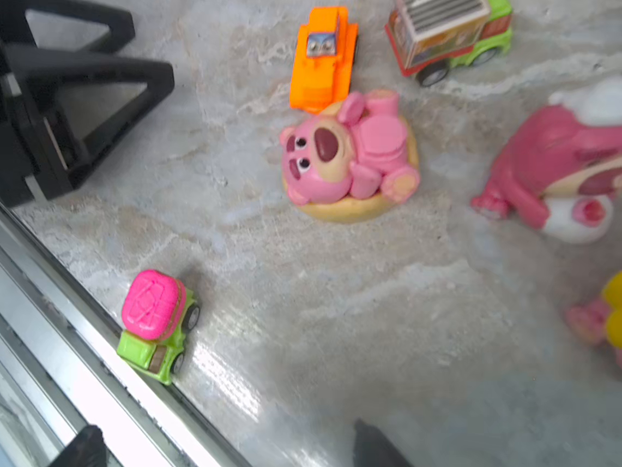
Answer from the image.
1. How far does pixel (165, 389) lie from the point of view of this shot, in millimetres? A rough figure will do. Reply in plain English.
The camera is 183 mm from pixel (165, 389).
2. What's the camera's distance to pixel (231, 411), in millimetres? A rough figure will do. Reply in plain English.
It's roughly 179 mm from the lens.
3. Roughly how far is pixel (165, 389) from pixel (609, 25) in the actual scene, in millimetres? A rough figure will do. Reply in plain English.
Close to 262 mm.
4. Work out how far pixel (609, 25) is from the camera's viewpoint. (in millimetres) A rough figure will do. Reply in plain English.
The depth is 196 mm.
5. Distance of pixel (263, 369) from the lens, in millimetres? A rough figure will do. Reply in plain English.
About 181 mm.
